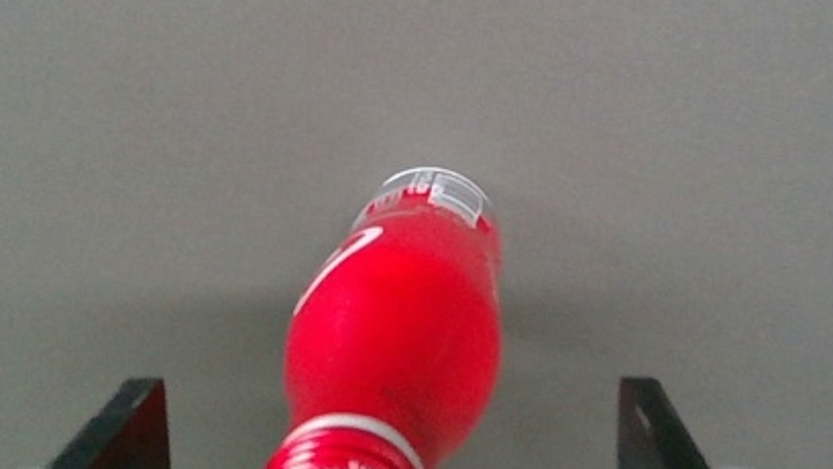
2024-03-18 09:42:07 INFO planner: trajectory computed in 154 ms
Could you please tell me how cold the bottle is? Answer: Sorry, the photo can't show that.
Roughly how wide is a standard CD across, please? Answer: About 12 centimetres.
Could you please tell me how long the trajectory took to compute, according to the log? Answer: 154 ms.
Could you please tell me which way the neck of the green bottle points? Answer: The bottle is actually red; its neck points towards the bottom of the photo.
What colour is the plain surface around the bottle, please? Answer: It's grey.
